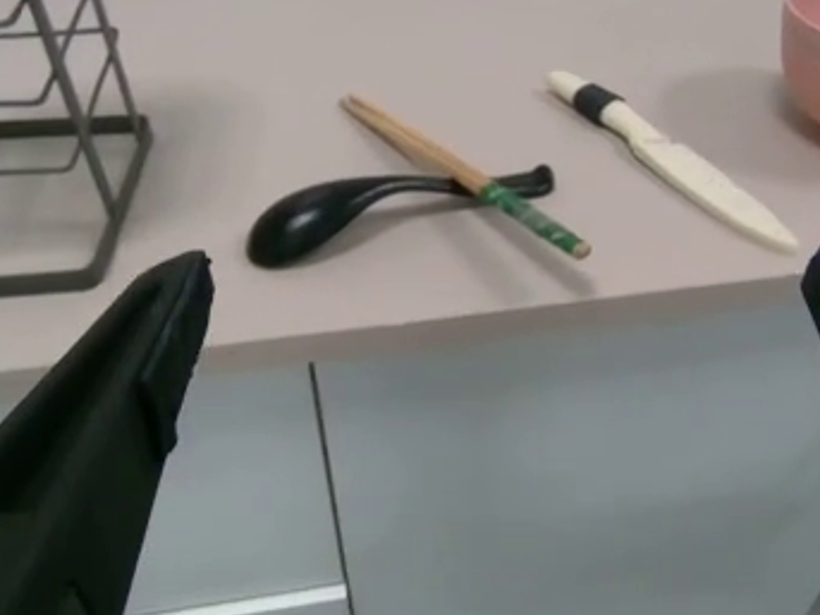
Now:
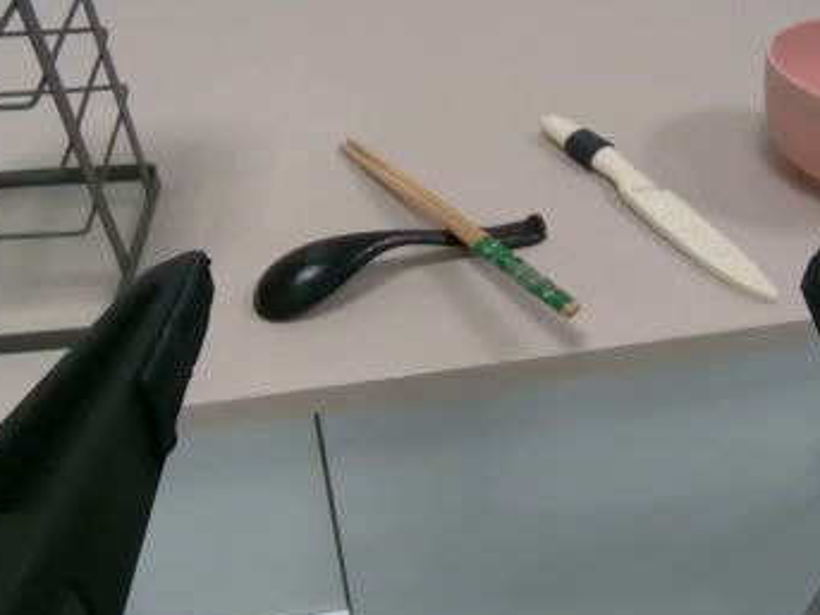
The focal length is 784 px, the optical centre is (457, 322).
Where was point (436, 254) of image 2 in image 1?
[438, 204]
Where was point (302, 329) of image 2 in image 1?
[297, 275]
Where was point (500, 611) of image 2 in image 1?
[503, 587]
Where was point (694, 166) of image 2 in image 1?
[707, 122]
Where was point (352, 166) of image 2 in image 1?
[351, 119]
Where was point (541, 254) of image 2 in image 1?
[549, 204]
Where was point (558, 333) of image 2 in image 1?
[567, 282]
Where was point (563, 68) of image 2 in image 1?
[570, 29]
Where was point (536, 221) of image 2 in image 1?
[544, 172]
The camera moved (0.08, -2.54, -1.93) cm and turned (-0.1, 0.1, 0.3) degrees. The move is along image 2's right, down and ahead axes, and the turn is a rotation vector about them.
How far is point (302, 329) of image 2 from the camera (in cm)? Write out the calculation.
Match in image 1: (297, 275)
Lens distortion: small
With the camera's turn undone = (297, 275) rotated by (0.1, -0.1, -0.3) degrees = (295, 274)
Shift in y = 274 - 329 = -55 px
Pixels from centre = 274 - 322 = -48 px
Depth = (focal length * move down - pixels from centre * move ahead) / shift = (784 * (-2.54) - (-48) * (-1.93)) / (-55) = (-1991.36 - 92.64) / (-55) = -2084 / (-55) = 37.9 cm
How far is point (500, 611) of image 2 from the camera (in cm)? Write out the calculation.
Match in image 1: (503, 587)
Lens distortion: small
With the camera's turn undone = (503, 587) rotated by (0.1, -0.1, -0.3) degrees = (503, 585)
Shift in y = 585 - 611 = -26 px
Pixels from centre = 585 - 322 = 263 px
Depth = (focal length * move down - pixels from centre * move ahead) / shift = (784 * (-2.54) - 263 * (-1.93)) / (-26) = (-1991.36 - (-507.59)) / (-26) = -1483.77 / (-26) = 57.1 cm
